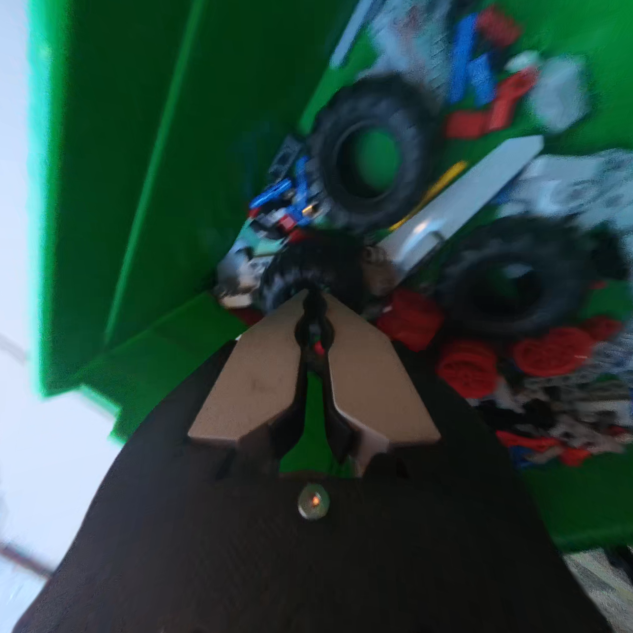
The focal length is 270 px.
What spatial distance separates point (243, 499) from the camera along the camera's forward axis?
0.050 metres

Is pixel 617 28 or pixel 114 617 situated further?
pixel 617 28

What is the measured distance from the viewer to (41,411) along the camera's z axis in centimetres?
34.9

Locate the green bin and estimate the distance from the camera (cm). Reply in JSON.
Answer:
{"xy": [137, 171], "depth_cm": 7.5}

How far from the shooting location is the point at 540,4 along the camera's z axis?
0.086m

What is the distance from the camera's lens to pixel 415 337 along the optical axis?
0.138 meters

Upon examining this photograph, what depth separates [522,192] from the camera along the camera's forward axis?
11.5cm

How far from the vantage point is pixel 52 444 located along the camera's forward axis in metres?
0.394

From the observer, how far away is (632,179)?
0.336 feet

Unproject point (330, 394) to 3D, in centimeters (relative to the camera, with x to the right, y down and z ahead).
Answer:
(0.4, 2.2, 7.6)

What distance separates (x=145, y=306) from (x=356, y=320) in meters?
0.102

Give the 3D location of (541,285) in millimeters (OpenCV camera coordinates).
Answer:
(100, -14, 118)

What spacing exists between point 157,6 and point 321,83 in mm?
82

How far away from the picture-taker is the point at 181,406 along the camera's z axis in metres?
0.072

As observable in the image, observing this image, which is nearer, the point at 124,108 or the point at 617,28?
the point at 124,108

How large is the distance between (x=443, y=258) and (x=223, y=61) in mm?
120

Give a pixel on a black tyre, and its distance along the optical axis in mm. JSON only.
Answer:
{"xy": [308, 267], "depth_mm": 124}

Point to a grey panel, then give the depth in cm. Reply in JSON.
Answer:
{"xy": [462, 198], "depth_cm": 11.5}

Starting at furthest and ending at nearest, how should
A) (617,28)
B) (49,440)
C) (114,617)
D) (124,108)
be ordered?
(49,440), (617,28), (124,108), (114,617)

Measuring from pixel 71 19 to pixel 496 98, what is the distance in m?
0.127
